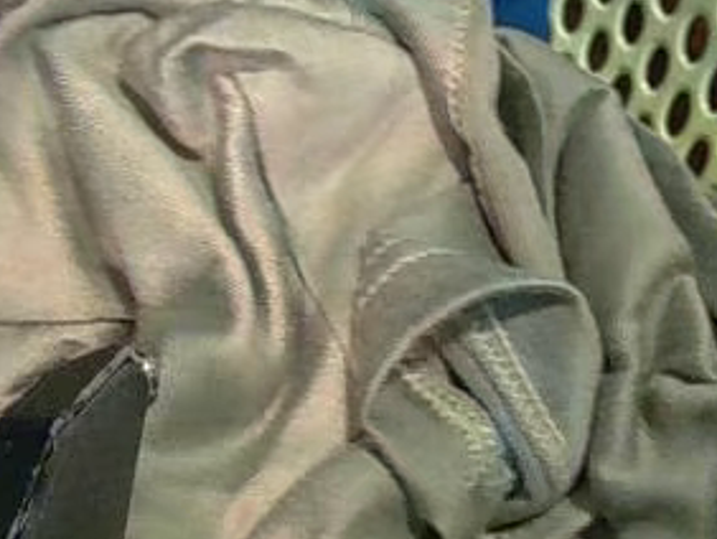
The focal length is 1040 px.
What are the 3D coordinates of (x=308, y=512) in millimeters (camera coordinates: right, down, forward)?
(-6, 29, 123)

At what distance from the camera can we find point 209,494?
0.437 ft

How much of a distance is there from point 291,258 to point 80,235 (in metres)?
0.039

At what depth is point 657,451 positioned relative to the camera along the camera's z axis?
130 millimetres

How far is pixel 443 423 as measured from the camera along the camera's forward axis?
12.5 centimetres

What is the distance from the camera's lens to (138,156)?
13.7 centimetres

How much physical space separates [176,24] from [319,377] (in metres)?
0.051

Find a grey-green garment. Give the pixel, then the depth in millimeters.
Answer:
[405, 410], 128 millimeters

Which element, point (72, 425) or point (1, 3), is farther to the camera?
point (1, 3)

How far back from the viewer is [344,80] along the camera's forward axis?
148 millimetres

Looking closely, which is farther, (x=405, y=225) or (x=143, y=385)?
(x=405, y=225)

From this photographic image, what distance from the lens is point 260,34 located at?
142mm

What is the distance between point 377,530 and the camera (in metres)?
0.123

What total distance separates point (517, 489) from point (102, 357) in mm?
52

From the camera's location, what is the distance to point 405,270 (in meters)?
0.134

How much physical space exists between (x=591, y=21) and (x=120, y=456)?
0.610ft

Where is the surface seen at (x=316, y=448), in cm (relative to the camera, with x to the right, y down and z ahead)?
(-0.5, 2.3, 13.4)
